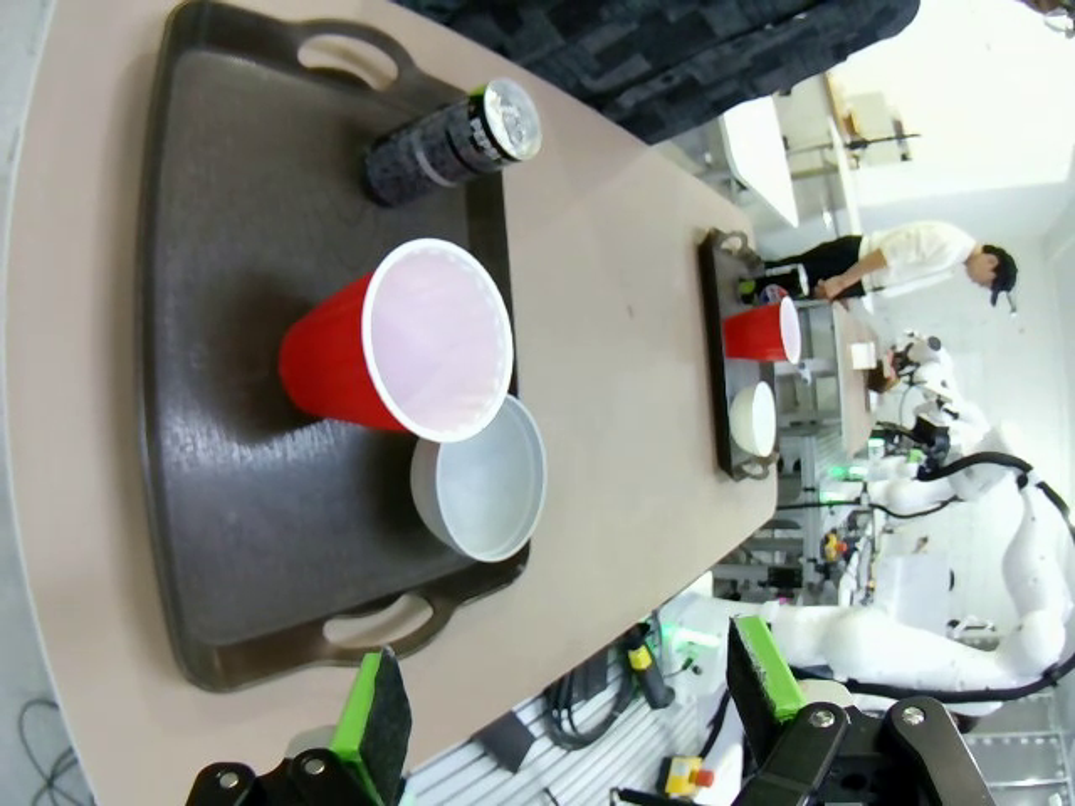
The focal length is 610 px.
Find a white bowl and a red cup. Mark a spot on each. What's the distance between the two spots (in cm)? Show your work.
White bowl: pixel (479, 486), depth ≈ 44.6 cm
Red cup: pixel (760, 334), depth ≈ 88.0 cm
Offset across the image ≈ 43.1 cm
Depth offset = 88.0 - 44.6 = 43.4 cm
Straight-line distance = √(offset across the image² + depth offset²) = √(43.1² + 43.4²) = 61.2 cm
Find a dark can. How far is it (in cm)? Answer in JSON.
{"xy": [487, 133], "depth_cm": 35.3}
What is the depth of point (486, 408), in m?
0.315
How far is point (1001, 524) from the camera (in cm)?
313.5
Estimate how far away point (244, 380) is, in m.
0.329
